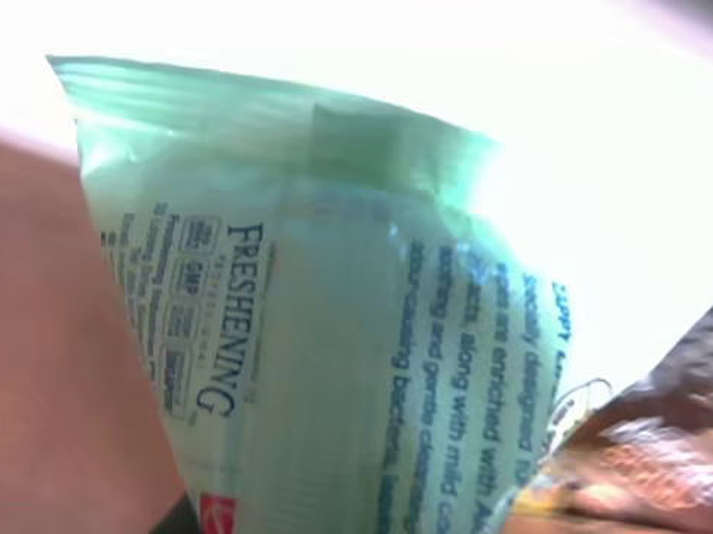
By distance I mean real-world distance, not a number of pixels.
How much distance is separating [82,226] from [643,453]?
0.582 metres

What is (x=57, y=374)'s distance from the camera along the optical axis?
41.3cm

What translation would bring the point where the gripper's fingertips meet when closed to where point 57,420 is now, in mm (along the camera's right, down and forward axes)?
(-250, 99, 299)

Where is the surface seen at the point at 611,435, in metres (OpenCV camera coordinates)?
(0.212, 0.141, 0.419)

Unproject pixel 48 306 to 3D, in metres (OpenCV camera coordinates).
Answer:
(-0.299, 0.038, 0.443)

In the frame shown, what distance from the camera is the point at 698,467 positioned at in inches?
16.44

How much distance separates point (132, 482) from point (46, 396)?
0.108m

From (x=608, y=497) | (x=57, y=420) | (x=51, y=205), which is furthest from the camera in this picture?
(x=51, y=205)

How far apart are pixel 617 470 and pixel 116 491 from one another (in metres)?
0.423

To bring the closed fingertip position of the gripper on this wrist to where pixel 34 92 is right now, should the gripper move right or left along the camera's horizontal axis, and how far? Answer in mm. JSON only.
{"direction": "left", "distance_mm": 326}

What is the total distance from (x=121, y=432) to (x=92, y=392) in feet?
0.150

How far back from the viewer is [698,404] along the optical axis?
0.413m

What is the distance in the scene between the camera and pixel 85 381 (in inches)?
16.55

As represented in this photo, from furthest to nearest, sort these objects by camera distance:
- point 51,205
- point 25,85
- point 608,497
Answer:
point 51,205 > point 25,85 > point 608,497

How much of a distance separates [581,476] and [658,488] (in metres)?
0.067

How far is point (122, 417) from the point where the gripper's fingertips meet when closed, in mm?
394

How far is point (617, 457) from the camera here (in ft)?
1.389

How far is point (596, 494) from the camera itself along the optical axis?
0.424 meters

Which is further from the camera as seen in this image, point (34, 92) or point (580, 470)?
point (34, 92)

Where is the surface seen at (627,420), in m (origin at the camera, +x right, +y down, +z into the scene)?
(0.221, 0.126, 0.411)

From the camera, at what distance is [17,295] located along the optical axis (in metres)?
0.435

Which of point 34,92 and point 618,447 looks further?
point 34,92

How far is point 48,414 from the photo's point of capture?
0.392 metres

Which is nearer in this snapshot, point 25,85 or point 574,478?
point 574,478

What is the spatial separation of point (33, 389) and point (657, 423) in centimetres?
52.6

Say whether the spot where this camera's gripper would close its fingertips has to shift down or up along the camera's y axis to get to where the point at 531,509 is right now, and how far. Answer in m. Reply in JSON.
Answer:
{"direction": "down", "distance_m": 0.170}

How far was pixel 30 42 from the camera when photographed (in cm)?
43.0
